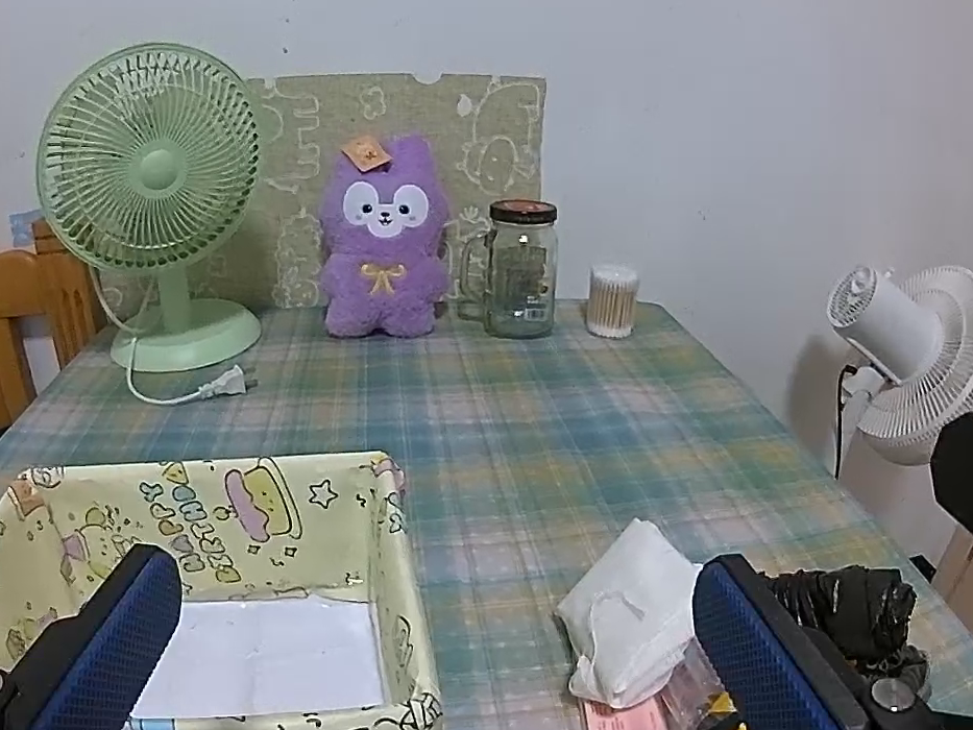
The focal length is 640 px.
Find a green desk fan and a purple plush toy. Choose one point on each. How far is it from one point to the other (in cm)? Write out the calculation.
Green desk fan: at (146, 169), depth ≈ 49.0 cm
Purple plush toy: at (384, 277), depth ≈ 66.4 cm
Gap in the image plane ≈ 20.7 cm
Depth gap = 66.4 − 49.0 = 17.4 cm
Distance = √(gap in the image plane² + depth gap²) = √(20.7² + 17.4²) = 27.0 cm
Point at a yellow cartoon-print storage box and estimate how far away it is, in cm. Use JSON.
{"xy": [309, 522], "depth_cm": 31.0}
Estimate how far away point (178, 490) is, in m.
0.294
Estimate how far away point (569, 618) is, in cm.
30.2
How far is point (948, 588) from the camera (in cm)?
105.2
